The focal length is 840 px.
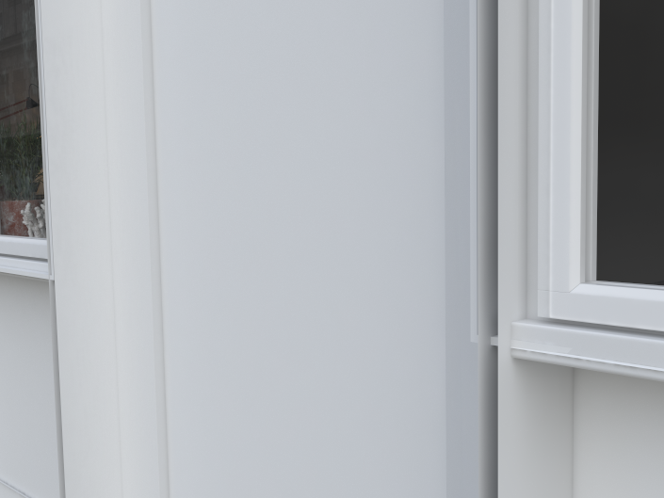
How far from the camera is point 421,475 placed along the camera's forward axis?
1.34 m

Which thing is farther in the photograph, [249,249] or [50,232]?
[50,232]

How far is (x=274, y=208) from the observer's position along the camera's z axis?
154cm

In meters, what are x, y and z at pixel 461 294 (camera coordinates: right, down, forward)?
(0.19, 0.07, 1.22)

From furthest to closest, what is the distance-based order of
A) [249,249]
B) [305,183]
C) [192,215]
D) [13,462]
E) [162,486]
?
[13,462] → [162,486] → [192,215] → [249,249] → [305,183]

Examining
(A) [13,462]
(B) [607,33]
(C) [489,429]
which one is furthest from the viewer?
(B) [607,33]

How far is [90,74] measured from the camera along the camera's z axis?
186cm

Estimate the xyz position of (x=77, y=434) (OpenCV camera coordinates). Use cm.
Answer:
(-58, 42, 187)

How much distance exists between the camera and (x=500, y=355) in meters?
1.01

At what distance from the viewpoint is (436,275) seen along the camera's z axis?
1289 mm

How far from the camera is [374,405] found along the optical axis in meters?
1.40

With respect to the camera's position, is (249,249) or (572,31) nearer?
(572,31)

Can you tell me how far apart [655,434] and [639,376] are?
190mm

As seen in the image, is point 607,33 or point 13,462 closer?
point 13,462

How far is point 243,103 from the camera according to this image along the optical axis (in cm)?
158

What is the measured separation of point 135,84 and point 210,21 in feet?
0.86

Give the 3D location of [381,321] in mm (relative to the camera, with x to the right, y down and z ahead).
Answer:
(81, 119, 1374)

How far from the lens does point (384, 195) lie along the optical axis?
1.35 m

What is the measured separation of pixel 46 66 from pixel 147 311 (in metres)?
0.58

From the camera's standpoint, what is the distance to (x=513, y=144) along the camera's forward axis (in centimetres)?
101

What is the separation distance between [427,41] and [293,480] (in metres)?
0.83

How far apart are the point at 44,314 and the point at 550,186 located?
1.65 meters

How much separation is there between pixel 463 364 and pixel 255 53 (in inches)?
27.7
